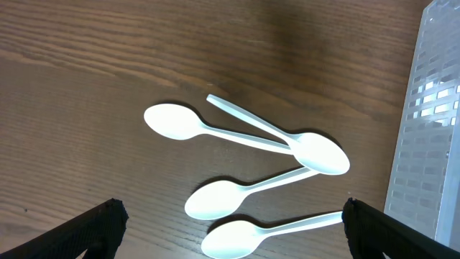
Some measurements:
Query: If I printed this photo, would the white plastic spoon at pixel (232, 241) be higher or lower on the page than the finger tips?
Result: lower
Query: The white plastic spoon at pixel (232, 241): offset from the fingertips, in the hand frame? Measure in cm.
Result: 0.1 centimeters to the right, then 14.3 centimeters down, then 9.9 centimeters forward
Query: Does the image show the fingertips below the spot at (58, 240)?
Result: no
